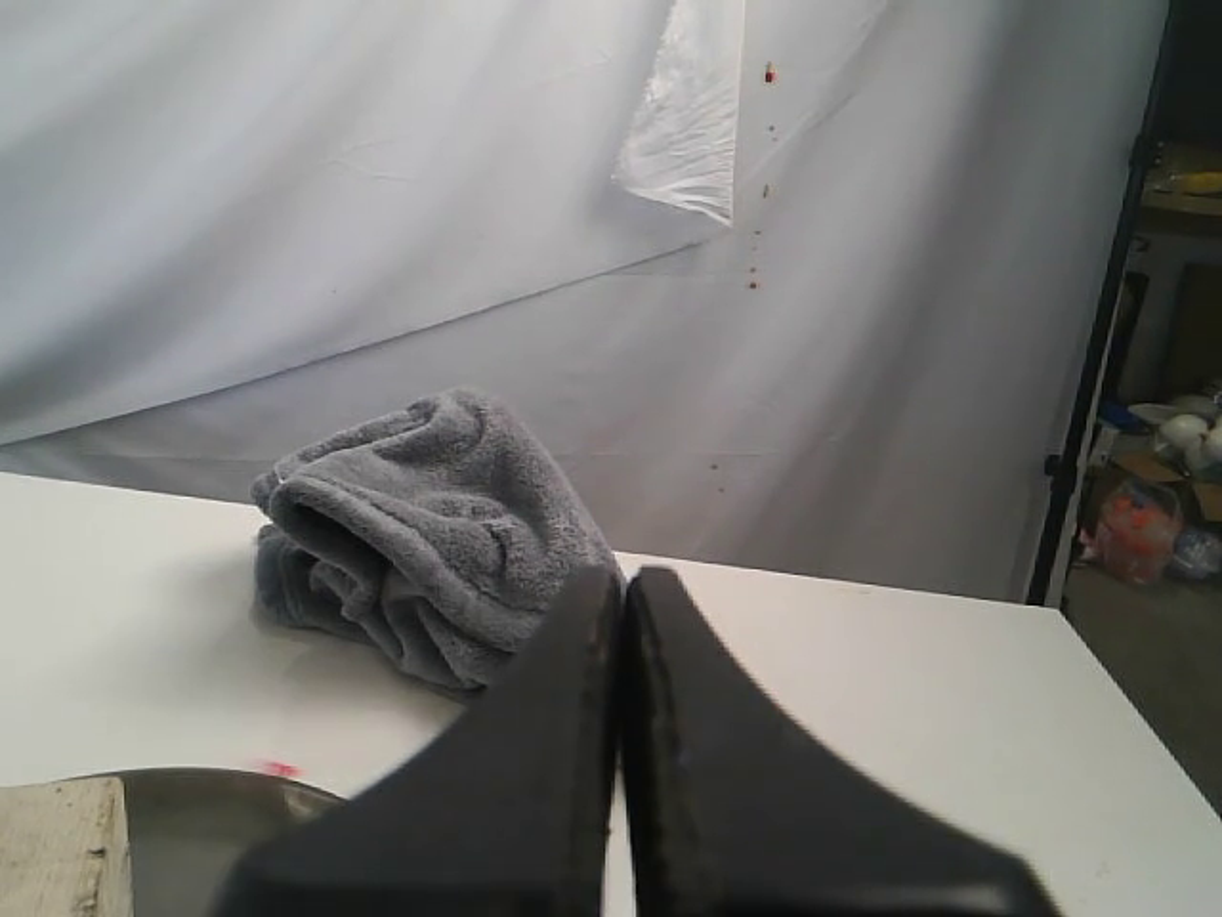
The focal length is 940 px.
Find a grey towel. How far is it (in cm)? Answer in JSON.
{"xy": [430, 530], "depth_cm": 50.8}
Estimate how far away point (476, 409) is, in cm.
61.1
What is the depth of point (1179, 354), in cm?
374.9
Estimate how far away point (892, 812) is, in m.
0.064
